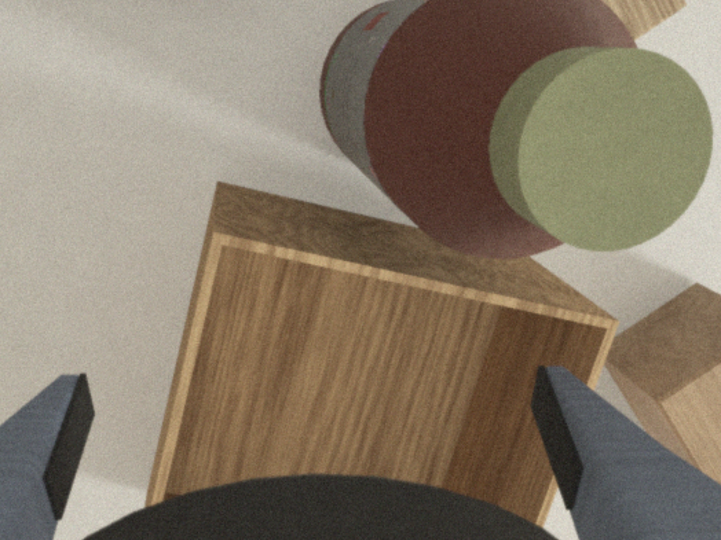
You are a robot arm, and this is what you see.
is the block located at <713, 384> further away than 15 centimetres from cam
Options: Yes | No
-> Yes
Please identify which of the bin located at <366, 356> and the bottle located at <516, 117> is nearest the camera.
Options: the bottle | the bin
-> the bottle
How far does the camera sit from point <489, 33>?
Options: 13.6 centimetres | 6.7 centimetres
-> 13.6 centimetres
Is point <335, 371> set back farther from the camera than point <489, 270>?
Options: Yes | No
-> Yes
